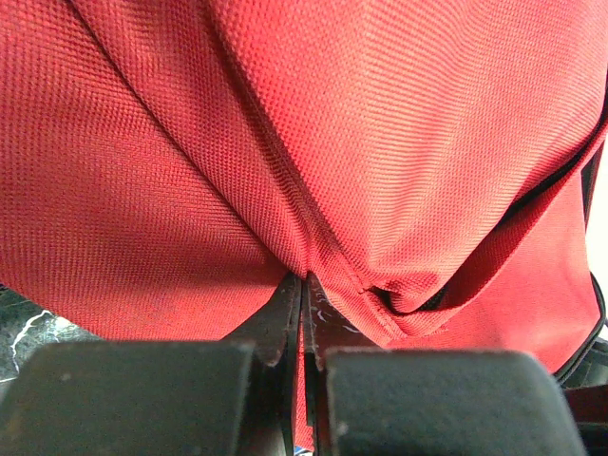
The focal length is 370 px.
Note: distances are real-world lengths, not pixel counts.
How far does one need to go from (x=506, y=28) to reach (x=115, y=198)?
5.40 inches

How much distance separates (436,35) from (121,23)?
0.275ft

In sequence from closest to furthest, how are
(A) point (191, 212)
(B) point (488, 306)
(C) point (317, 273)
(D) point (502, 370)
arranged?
1. (D) point (502, 370)
2. (A) point (191, 212)
3. (C) point (317, 273)
4. (B) point (488, 306)

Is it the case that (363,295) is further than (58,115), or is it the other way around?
(363,295)

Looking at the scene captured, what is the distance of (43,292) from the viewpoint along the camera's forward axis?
111mm

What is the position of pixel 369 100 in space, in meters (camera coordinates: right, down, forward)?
(0.018, -0.037, 0.104)

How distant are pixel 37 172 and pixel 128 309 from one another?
52mm

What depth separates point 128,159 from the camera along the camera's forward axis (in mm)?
104

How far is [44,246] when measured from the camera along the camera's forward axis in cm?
10.6

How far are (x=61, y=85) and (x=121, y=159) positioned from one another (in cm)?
2.2

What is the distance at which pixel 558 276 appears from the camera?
0.744 ft

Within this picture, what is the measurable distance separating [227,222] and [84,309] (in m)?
0.05

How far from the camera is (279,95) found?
95mm

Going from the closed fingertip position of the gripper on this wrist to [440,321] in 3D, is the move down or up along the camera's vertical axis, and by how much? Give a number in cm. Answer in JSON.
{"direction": "down", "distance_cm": 2.5}

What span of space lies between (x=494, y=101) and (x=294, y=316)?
10.8 cm

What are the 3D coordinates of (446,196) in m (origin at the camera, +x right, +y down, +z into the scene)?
(0.054, -0.013, 0.140)

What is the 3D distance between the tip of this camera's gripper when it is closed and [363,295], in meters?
0.03

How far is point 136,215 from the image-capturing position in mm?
111

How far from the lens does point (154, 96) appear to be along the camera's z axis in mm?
96

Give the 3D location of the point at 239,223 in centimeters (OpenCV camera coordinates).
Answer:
(-2.2, -0.3, 12.6)

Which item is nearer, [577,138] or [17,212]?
[17,212]

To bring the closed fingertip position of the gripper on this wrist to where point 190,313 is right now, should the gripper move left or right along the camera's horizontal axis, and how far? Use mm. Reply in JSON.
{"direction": "left", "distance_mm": 41}

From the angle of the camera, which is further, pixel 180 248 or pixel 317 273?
pixel 317 273

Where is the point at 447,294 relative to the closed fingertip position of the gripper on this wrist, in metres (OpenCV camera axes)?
(0.073, 0.012, 0.035)

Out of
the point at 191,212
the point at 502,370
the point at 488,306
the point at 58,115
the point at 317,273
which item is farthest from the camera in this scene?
the point at 488,306

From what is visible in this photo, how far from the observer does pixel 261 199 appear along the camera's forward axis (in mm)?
115

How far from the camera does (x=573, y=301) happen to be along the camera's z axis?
241mm
